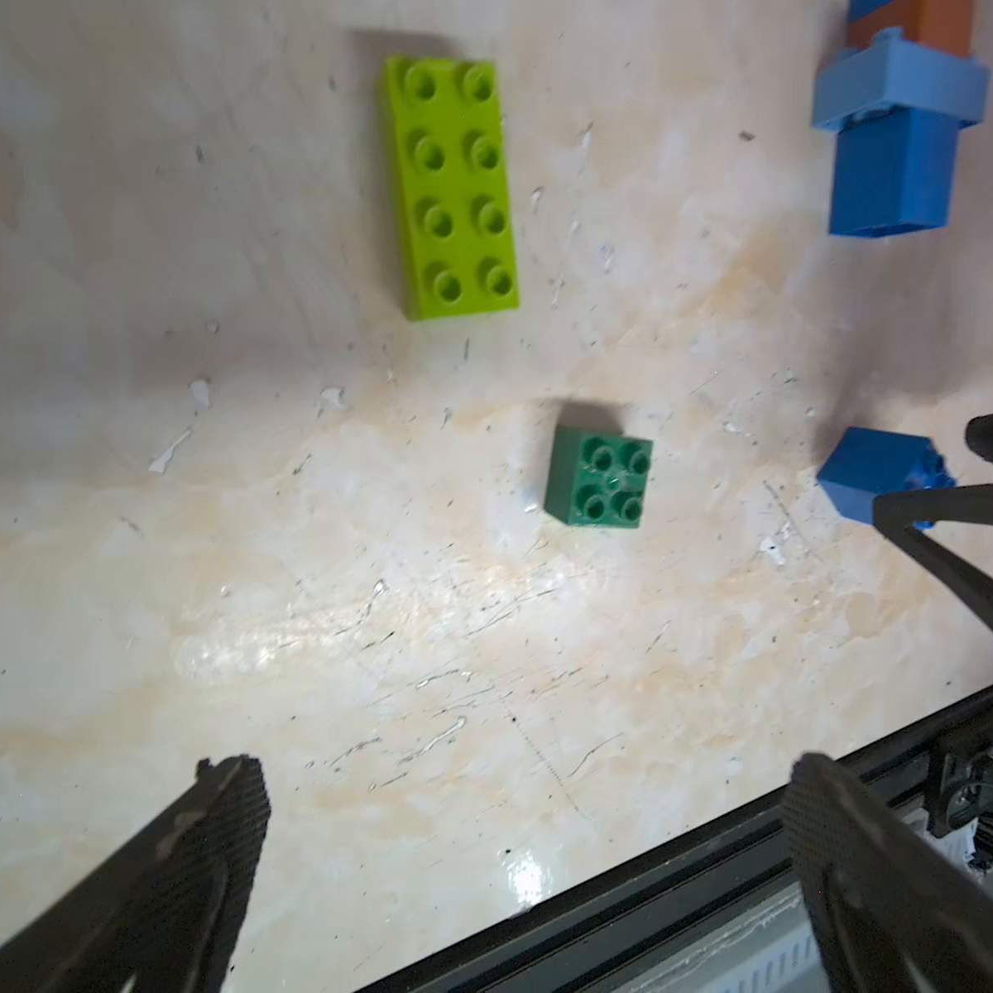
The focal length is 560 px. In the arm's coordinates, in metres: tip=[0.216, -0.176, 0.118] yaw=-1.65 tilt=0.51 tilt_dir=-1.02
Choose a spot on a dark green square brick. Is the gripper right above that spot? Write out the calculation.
Dark green square brick: pixel (597, 463)
Where the gripper would land: (388, 581)
Offset right in the image ≈ 0.070 m
Offset up in the image ≈ 0.037 m
Image right, in the arm's axes = (cos(yaw), sin(yaw)) = (cos(-1.65), sin(-1.65)) = (-0.079, -0.997)
Image up, in the arm's axes = (-sin(yaw), cos(yaw)) = (0.997, -0.079)
Move = offset right × image right + offset up × image up = 0.070 × (-0.079, -0.997) + 0.037 × (0.997, -0.079) = (0.031, -0.073) m
Goal = tip + move = (0.216, -0.176) + (0.031, -0.073) = (0.247, -0.249) m
Distance to move = √(0.031² + (-0.073)²) = 0.079 m
Lined up (within 0.02 m)? 0.079 ≥ 0.02, so no
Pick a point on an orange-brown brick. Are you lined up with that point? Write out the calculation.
Orange-brown brick: pixel (928, 32)
Where the gripper would land: (388, 581)
Offset right in the image ≈ 0.202 m
Offset up in the image ≈ 0.185 m
Image right, in the arm's axes = (cos(yaw), sin(yaw)) = (cos(-1.65), sin(-1.65)) = (-0.079, -0.997)
Image up, in the arm's axes = (-sin(yaw), cos(yaw)) = (0.997, -0.079)
Move = offset right × image right + offset up × image up = 0.202 × (-0.079, -0.997) + 0.185 × (0.997, -0.079) = (0.168, -0.216) m
Goal = tip + move = (0.216, -0.176) + (0.168, -0.216) = (0.384, -0.392) m
Distance to move = √(0.168² + (-0.216)²) = 0.274 m
Lined up (within 0.02 m)? 0.274 ≥ 0.02, so no
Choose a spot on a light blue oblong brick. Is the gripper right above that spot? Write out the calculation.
Light blue oblong brick: pixel (901, 74)
Where the gripper would land: (388, 581)
Offset right in the image ≈ 0.188 m
Offset up in the image ≈ 0.168 m
Image right, in the arm's axes = (cos(yaw), sin(yaw)) = (cos(-1.65), sin(-1.65)) = (-0.079, -0.997)
Image up, in the arm's axes = (-sin(yaw), cos(yaw)) = (0.997, -0.079)
Move = offset right × image right + offset up × image up = 0.188 × (-0.079, -0.997) + 0.168 × (0.997, -0.079) = (0.153, -0.201) m
Goal = tip + move = (0.216, -0.176) + (0.153, -0.201) = (0.369, -0.377) m
Distance to move = √(0.153² + (-0.201)²) = 0.253 m
Lined up (within 0.02 m)? 0.253 ≥ 0.02, so no
